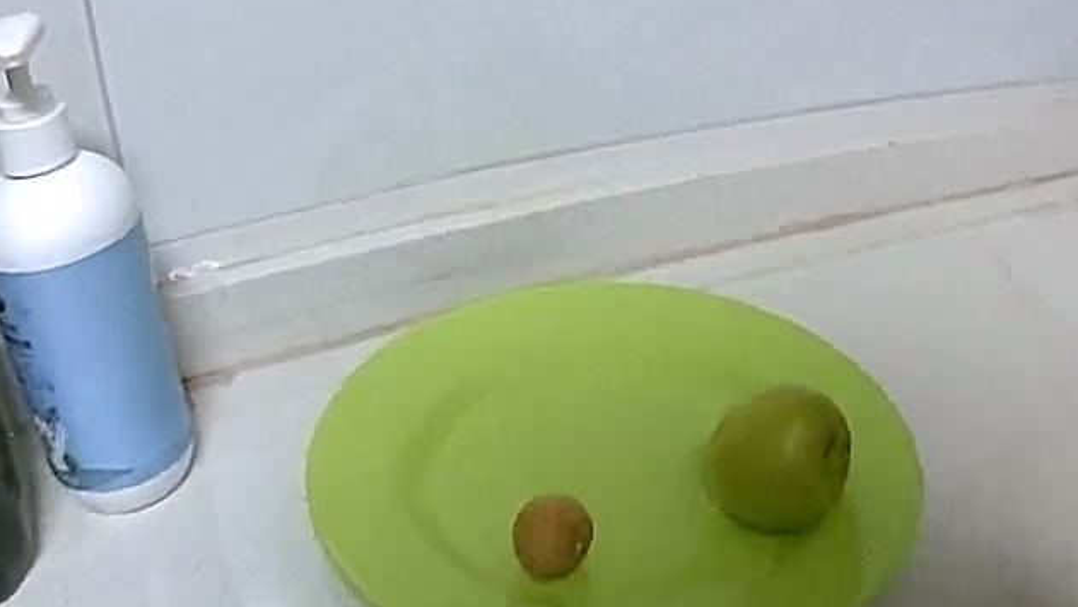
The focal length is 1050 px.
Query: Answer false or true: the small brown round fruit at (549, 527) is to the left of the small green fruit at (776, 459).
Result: true
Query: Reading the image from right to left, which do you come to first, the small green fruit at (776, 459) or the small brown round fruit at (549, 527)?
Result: the small green fruit
